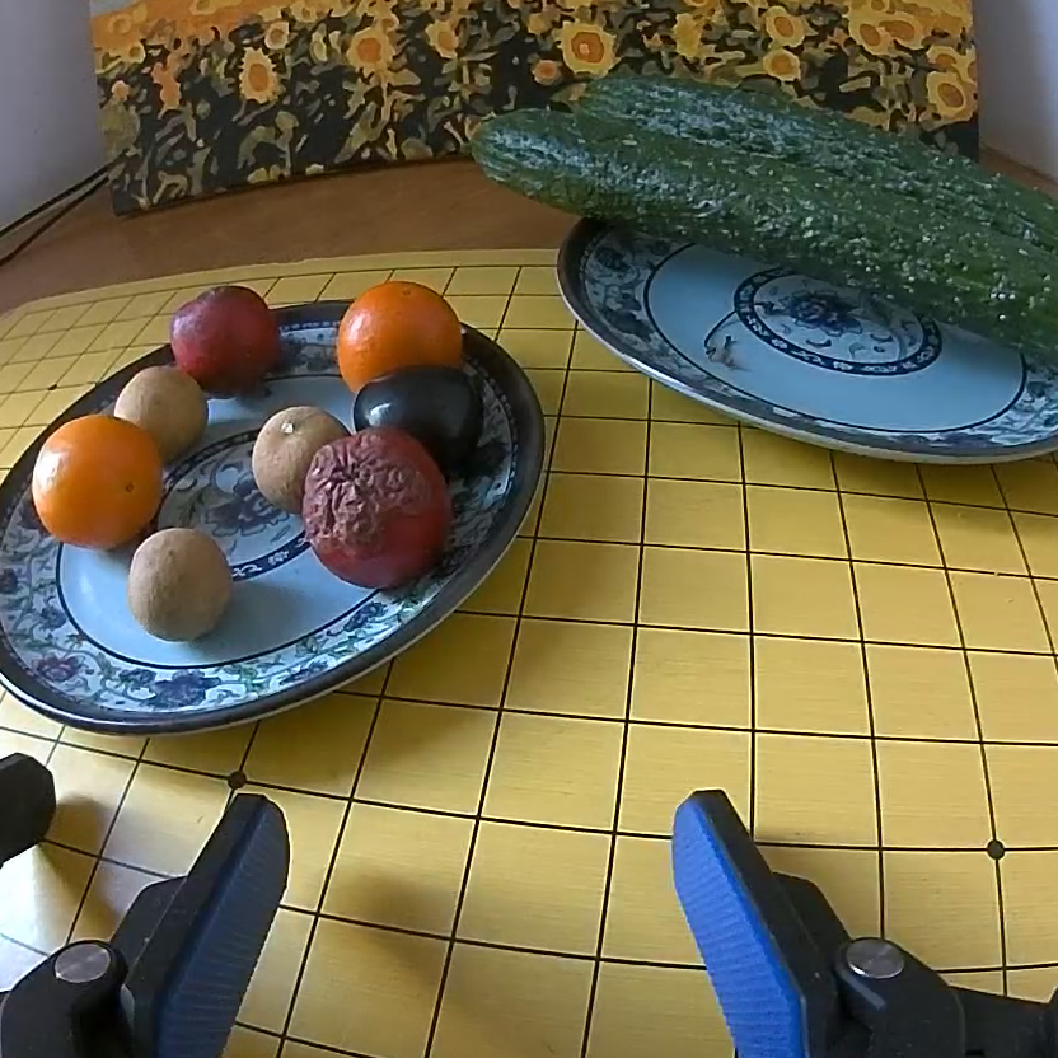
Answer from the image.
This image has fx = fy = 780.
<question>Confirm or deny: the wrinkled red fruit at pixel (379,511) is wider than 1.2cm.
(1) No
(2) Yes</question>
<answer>2</answer>
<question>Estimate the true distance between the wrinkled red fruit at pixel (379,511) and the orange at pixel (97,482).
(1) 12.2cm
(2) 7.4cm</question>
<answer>2</answer>
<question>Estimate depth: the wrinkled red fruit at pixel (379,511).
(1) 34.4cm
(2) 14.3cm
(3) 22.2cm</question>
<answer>2</answer>
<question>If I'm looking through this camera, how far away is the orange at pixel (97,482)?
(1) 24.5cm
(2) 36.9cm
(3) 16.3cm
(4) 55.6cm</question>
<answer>3</answer>
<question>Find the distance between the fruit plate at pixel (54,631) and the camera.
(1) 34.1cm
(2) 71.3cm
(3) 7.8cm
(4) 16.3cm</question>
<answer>4</answer>
